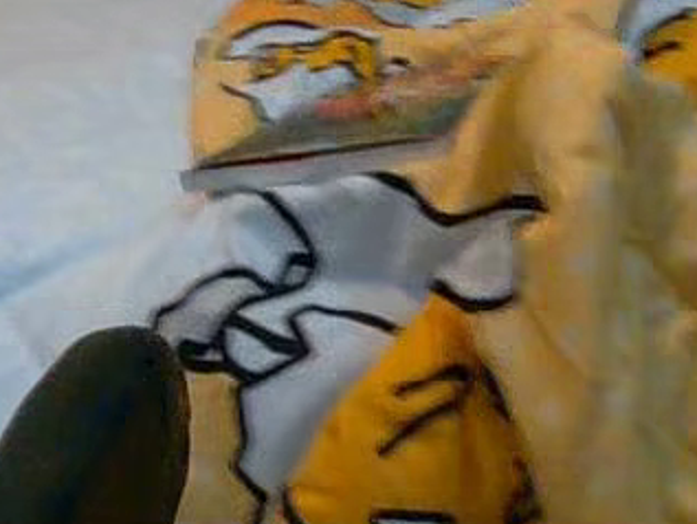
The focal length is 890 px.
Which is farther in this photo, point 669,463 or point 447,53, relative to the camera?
point 447,53

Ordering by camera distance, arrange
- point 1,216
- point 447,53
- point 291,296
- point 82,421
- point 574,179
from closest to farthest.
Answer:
point 82,421
point 574,179
point 291,296
point 1,216
point 447,53

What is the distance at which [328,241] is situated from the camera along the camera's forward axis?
38.8 centimetres

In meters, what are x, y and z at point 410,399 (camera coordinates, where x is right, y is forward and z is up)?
(0.022, 0.322, -0.050)

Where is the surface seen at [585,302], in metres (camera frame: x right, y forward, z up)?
(0.079, 0.294, -0.014)

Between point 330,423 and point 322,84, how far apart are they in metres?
0.338

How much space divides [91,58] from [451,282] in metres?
0.499

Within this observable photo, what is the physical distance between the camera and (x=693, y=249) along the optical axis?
1.074 feet

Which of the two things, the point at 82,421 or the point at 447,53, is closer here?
the point at 82,421

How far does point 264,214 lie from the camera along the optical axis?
1.308 feet

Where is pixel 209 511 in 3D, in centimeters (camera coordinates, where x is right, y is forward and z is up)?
(-5.6, 36.1, -10.2)

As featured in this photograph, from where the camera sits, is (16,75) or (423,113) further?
(16,75)

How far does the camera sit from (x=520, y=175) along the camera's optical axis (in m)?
0.348

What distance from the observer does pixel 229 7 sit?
0.822 metres

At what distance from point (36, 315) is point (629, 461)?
0.909 feet

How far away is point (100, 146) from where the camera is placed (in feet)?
1.864

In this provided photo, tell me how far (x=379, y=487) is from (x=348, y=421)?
0.026m

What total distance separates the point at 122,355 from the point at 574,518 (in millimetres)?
247

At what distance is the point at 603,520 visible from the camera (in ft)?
1.000

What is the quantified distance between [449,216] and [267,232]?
0.084 meters

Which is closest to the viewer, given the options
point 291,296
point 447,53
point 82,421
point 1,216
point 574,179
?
point 82,421

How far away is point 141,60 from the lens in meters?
0.726

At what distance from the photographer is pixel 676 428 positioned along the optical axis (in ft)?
1.068
